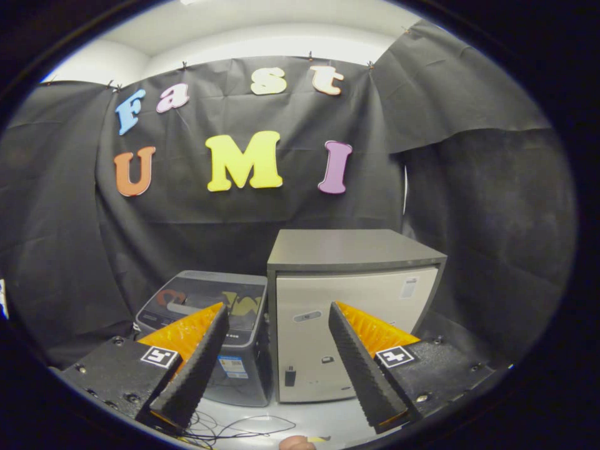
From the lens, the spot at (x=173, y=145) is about 0.77 m away.
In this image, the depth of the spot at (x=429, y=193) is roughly 0.74 m.
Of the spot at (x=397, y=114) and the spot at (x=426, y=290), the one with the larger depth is the spot at (x=397, y=114).
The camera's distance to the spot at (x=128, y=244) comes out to 0.83 m.
